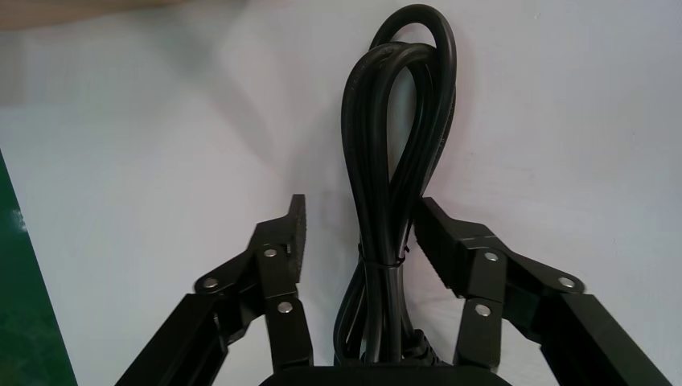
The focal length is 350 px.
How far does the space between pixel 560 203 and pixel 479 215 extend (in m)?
0.035

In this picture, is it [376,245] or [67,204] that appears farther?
[67,204]

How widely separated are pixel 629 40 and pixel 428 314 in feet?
0.508

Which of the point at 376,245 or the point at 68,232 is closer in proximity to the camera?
the point at 376,245

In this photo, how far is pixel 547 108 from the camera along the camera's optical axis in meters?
0.150

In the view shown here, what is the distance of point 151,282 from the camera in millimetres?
249

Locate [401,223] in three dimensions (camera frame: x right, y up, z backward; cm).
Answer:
(2.8, -1.2, -16.2)

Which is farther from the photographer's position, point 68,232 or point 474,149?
point 68,232

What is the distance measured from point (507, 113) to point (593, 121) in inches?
1.35

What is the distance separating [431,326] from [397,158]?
99 millimetres

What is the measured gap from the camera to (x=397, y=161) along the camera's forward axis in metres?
0.170

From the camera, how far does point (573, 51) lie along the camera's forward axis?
14.2cm

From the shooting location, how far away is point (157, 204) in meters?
0.224

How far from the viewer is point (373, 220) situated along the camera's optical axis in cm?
15.7

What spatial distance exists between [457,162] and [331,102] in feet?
0.221

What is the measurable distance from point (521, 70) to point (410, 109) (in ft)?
0.161

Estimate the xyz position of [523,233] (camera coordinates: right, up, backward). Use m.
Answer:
(0.088, -0.018, -0.168)

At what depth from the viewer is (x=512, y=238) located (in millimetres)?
170

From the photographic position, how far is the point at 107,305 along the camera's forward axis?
0.272m

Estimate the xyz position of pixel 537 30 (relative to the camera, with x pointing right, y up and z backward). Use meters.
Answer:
(0.081, 0.069, -0.144)

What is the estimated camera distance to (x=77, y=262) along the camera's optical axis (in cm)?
26.5
